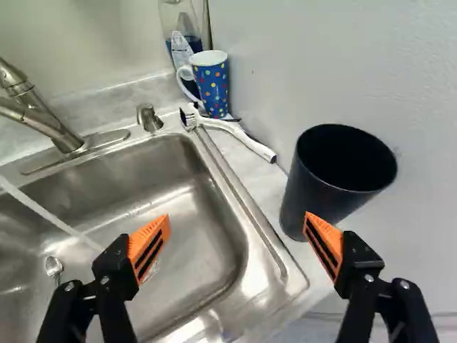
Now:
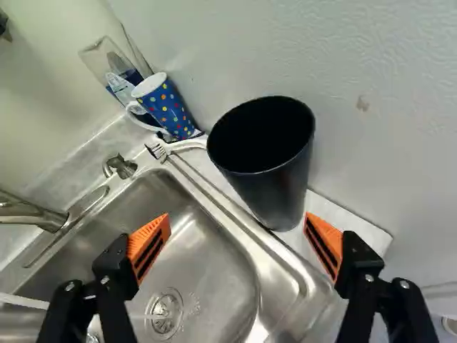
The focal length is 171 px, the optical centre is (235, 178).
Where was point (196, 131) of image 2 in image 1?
[228, 115]
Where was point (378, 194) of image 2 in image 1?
[370, 224]
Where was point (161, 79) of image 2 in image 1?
[221, 58]
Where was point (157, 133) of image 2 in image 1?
[194, 103]
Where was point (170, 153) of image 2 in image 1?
[198, 126]
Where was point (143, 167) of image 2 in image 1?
[168, 128]
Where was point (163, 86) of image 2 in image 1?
[221, 65]
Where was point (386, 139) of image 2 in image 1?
[398, 183]
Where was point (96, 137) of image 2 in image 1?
[135, 82]
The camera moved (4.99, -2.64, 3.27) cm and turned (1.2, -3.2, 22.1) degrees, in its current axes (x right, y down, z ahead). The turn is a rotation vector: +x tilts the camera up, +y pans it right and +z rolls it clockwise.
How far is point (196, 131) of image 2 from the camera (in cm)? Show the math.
In image 1: (228, 115)
Lens distortion: small
Corrected for the turn = (228, 115) rotated by (-1.2, 3.2, -22.1) degrees = (215, 125)
Disparity in x = 215 - 196 = 19 px
Pixels from centre = 215 - 235 = -20 px
Depth = (focal length * move right - pixels from centre * move ahead) / disparity = (171 * 4.99 - (-20) * 3.27) / 19 = (853.29 - (-65.4)) / 19 = 918.69 / 19 = 48.4 cm
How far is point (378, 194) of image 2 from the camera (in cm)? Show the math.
In image 1: (370, 224)
Lens distortion: small
Corrected for the turn = (370, 224) rotated by (-1.2, 3.2, -22.1) degrees = (395, 171)
Disparity in y = 171 - 194 = -23 px
Pixels from centre = 171 - 178 = -7 px
Depth = (focal length * move down - pixels from centre * move ahead) / disparity = (171 * (-2.64) - (-7) * 3.27) / (-23) = (-451.44 - (-22.89)) / (-23) = -428.55 / (-23) = 18.6 cm
